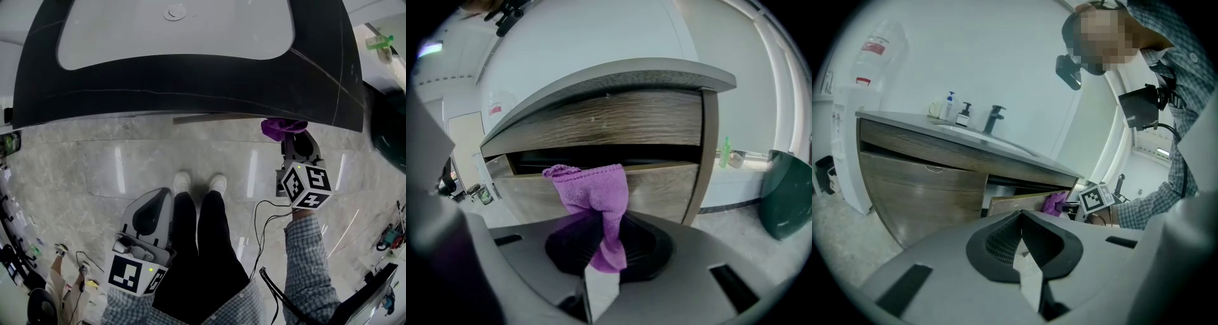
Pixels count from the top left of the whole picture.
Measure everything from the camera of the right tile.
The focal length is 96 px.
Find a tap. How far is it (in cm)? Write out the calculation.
Pixel: (993, 119)
Opposite edges: (989, 134), (1000, 106)
Span in the image = sqrt((1000 - 989)^2 + (134 - 106)^2) = 30 px
Physical span: about 18.2 cm
Distance = focal length * physical span / span in the image = 96 * 18.2 / 30 = 58.2 cm
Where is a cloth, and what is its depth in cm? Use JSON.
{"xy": [1053, 203], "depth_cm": 32.8}
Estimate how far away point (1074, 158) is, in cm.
134.0
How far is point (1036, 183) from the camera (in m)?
0.31
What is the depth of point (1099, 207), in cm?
19.4
